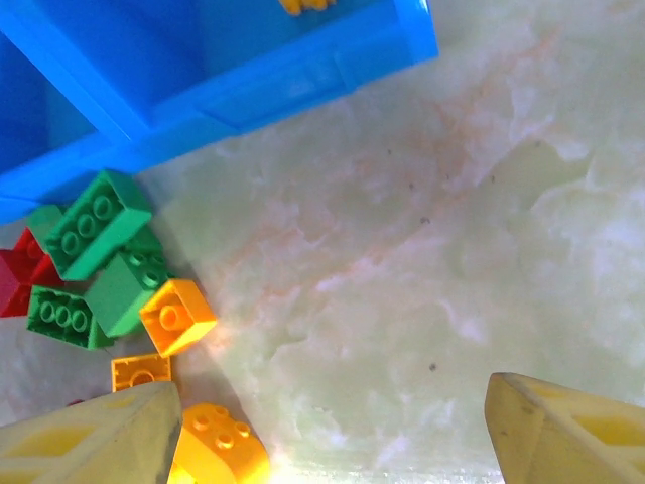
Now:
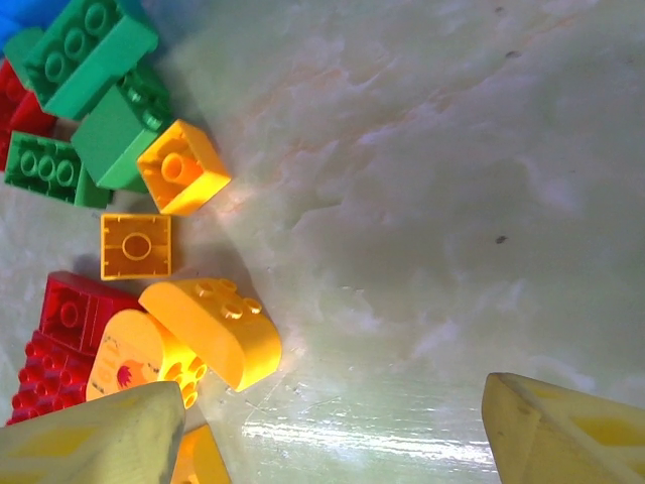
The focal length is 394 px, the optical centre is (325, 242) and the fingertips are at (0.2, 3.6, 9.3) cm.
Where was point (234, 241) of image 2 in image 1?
[223, 371]
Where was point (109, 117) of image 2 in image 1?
[115, 280]
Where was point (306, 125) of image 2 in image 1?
[275, 274]
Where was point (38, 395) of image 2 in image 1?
out of view
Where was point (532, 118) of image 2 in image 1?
[445, 270]
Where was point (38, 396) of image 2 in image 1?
out of view
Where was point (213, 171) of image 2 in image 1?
[201, 321]
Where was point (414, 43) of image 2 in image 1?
[351, 210]
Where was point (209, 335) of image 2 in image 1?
[206, 465]
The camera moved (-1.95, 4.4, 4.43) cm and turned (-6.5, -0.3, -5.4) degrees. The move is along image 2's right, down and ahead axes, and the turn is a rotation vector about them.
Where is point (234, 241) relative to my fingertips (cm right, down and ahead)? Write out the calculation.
Same point in image 1: (223, 371)
Lens distortion: small
Corrected for the turn = (223, 371) rotated by (6.5, 0.3, 5.4) degrees = (219, 313)
Disparity in y = 313 − 241 = 72 px
Pixels from centre = 313 − 242 = 71 px
Depth = (focal length × move down − pixels from centre × move ahead) / disparity = (394 × 4.4 − 71 × 4.43) / 72 = (1733.6 − 314.53) / 72 = 1419.07 / 72 = 19.7 cm
Right of the camera = (x − centre x) × depth / focal length = (234 − 325) × 19.7 / 394 = -4.5 cm
Down from the camera = (y − centre y) × depth / focal length = (241 − 242) × 19.7 / 394 = 0.0 cm
From the fingertips = (right, down, depth) − fingertips = (-4.5, 0.0, 19.7) − (0.2, 3.6, 9.3) = (-4.7, -3.6, 10.4) cm
Would the fingertips close on that exact spot? no
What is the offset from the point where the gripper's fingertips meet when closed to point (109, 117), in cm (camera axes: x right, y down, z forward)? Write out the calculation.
Same point in image 1: (115, 280)
Lens distortion: small
Corrected for the turn = (115, 280) rotated by (6.5, 0.3, 5.4) degrees = (117, 215)
Disparity in y = 215 − 117 = 98 px
Pixels from centre = 215 − 242 = -27 px
Depth = (focal length × move down − pixels from centre × move ahead) / disparity = (394 × 4.4 − (-27) × 4.43) / 98 = (1733.6 − (-119.61)) / 98 = 1853.21 / 98 = 18.9 cm
Right of the camera ≈ -10.5 cm
Down from the camera ≈ -6.1 cm
From the fingertips = (right, down, depth) − fingertips = (-10.5, -6.1, 18.9) − (0.2, 3.6, 9.3) = (-10.7, -9.7, 9.6) cm
Would the fingertips close on that exact spot? no
